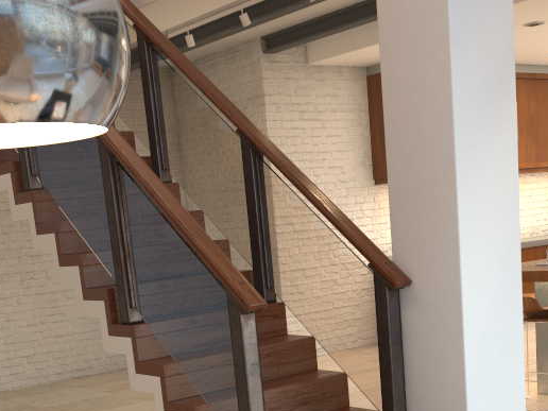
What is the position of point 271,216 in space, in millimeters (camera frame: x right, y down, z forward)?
(-15, 65, 5371)

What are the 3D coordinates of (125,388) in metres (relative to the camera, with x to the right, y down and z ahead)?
(-1.38, 1.66, 8.46)

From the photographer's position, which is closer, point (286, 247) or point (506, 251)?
point (506, 251)

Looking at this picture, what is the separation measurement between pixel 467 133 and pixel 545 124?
276 inches

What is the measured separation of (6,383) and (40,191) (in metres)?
3.95

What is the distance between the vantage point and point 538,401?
6263 mm

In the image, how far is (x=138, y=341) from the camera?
15.8 ft

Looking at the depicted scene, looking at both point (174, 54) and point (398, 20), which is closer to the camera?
point (398, 20)

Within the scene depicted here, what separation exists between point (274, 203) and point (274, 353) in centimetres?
85

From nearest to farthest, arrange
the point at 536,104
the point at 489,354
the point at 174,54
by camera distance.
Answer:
1. the point at 489,354
2. the point at 174,54
3. the point at 536,104

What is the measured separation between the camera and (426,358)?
179 inches

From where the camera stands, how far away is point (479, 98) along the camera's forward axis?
447cm

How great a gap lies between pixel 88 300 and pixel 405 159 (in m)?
1.90

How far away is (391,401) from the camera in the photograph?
15.1 feet

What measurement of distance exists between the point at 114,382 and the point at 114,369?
82 centimetres

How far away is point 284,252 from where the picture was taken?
5298mm

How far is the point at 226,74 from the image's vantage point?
960cm

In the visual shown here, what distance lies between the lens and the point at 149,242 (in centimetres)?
470

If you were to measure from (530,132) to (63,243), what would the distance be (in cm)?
690

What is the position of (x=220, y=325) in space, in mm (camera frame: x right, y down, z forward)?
(-247, 541, 4252)

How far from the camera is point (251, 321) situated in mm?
4093

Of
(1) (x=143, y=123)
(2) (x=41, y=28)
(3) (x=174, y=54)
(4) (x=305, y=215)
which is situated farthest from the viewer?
(1) (x=143, y=123)

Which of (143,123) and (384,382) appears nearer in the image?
(384,382)
